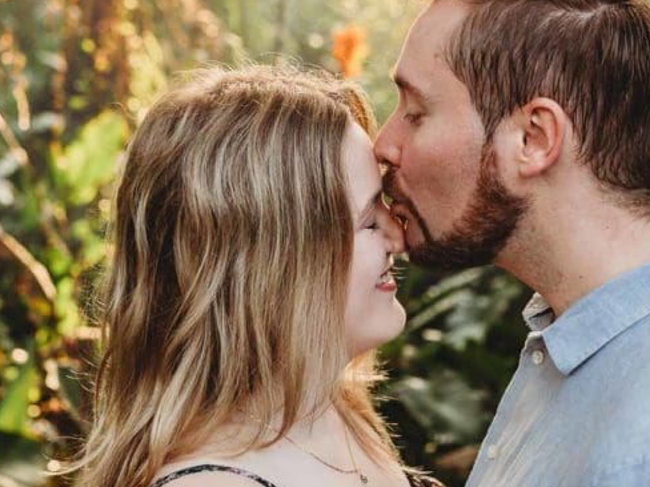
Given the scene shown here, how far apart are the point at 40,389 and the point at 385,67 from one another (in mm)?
2677

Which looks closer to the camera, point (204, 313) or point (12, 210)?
point (204, 313)

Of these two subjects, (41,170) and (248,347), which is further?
(41,170)

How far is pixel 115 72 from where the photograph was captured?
534 cm

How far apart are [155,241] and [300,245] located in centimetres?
22

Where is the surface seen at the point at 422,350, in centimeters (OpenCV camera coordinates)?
(30, 32, 323)

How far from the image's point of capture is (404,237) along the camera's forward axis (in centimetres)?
166

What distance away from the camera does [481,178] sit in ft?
4.99

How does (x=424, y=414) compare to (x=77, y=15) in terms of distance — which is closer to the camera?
(x=424, y=414)

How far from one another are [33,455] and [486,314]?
1.33 metres

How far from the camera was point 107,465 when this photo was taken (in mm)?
1539

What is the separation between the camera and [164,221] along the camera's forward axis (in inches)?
62.3

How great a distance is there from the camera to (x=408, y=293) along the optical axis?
12.3 feet

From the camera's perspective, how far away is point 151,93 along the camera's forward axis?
16.4ft

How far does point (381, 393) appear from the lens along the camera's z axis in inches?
116

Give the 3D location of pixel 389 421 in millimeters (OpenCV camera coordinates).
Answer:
(178, 487, 2940)

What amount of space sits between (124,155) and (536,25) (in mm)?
645

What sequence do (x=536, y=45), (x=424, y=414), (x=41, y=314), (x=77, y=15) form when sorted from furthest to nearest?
(x=77, y=15), (x=41, y=314), (x=424, y=414), (x=536, y=45)

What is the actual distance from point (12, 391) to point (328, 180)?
5.65ft

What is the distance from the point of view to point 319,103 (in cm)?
156

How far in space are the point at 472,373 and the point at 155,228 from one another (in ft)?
5.41

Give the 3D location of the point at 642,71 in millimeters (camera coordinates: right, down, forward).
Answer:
(452, -246, 1497)

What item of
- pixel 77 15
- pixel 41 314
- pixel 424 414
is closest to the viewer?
pixel 424 414
